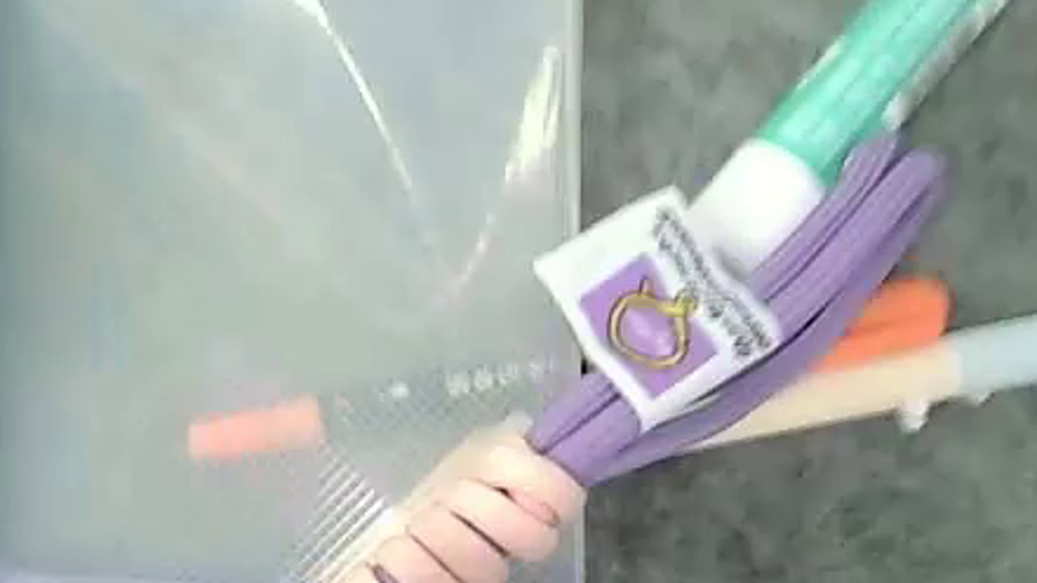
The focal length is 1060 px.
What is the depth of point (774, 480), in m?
0.20
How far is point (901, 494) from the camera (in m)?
0.20
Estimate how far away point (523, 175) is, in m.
0.21
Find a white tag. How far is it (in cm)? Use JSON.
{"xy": [657, 309], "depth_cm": 15.3}
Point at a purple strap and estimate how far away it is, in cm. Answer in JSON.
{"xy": [833, 262], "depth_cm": 16.9}
